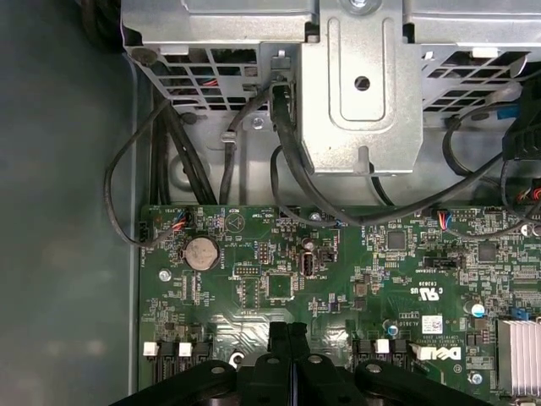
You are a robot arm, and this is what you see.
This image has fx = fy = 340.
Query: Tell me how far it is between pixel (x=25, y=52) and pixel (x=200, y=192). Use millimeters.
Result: 125mm.
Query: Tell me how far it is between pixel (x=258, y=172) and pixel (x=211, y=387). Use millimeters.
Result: 150mm.
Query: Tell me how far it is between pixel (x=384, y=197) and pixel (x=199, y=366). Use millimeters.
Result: 157mm.
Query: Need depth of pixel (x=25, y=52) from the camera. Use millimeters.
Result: 112mm.
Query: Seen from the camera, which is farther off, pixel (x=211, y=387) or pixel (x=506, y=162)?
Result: Pixel (x=506, y=162).
